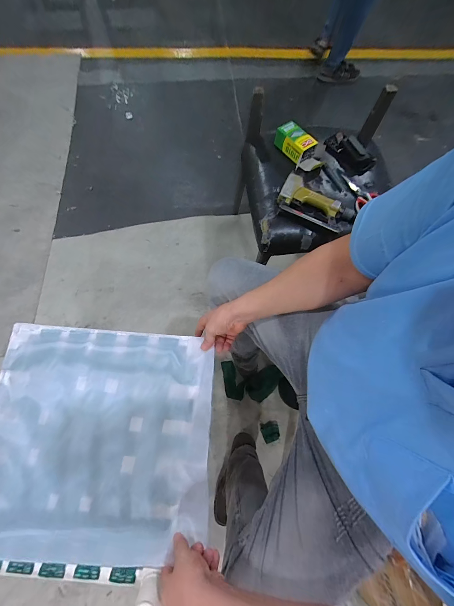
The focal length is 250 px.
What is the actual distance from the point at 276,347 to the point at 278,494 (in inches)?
10.46

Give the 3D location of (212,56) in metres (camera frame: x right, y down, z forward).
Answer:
(-0.103, -1.720, 1.725)

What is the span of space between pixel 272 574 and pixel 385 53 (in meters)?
2.553

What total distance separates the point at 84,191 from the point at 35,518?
135.2 centimetres

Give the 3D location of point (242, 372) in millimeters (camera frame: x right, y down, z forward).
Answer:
(59, 272, 965)

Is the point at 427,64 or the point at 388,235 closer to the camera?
the point at 388,235

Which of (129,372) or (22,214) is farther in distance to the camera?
(22,214)

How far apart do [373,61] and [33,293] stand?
241.4cm

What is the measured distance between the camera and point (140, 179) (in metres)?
1.305

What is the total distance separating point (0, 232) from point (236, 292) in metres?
1.326

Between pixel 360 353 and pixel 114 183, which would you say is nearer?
pixel 360 353

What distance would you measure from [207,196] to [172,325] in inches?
28.59

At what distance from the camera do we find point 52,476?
0.505 metres

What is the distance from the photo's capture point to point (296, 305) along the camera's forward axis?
45.9 cm

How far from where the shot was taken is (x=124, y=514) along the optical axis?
478mm

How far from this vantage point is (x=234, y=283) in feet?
1.863

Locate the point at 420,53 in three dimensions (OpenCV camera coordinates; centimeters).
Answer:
(125.1, -160.9, 159.7)

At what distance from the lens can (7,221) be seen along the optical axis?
4.014 ft

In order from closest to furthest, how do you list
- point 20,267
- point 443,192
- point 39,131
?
point 443,192, point 20,267, point 39,131

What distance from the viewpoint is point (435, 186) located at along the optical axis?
238 mm

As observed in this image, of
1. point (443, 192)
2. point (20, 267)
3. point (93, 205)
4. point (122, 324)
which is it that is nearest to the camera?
point (443, 192)

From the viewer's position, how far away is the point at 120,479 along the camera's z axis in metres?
0.505

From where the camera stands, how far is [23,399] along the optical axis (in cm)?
54.8
